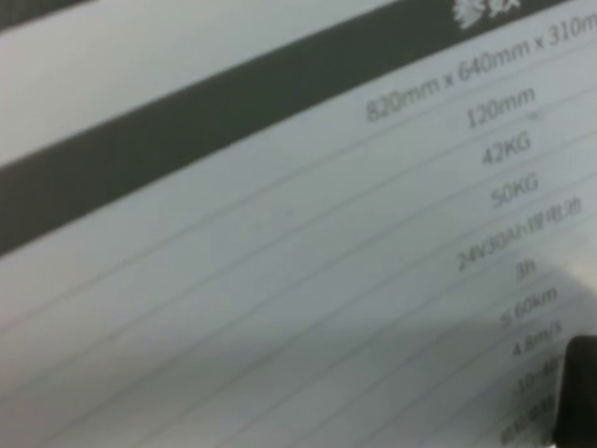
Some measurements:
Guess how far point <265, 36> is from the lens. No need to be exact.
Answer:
0.09 m
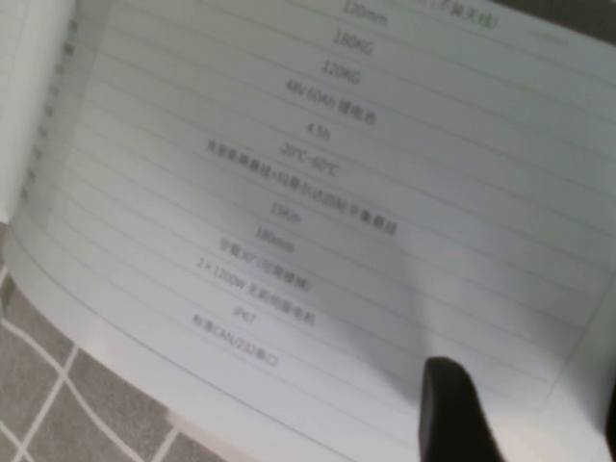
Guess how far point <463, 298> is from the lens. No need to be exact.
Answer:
0.13 m
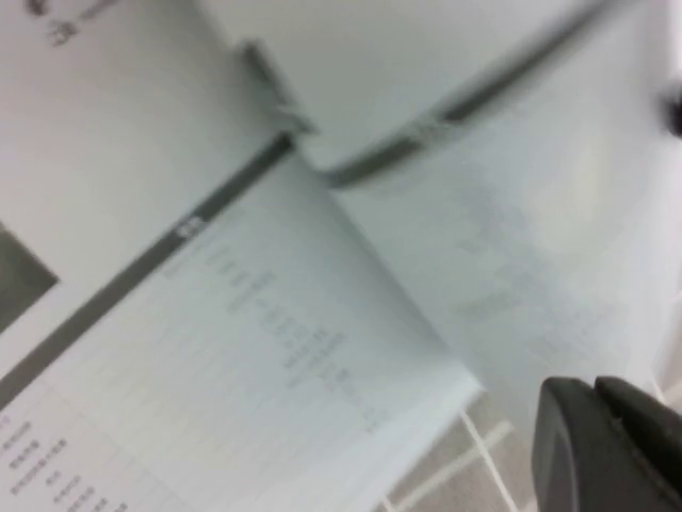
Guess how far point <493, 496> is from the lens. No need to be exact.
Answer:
0.30 m
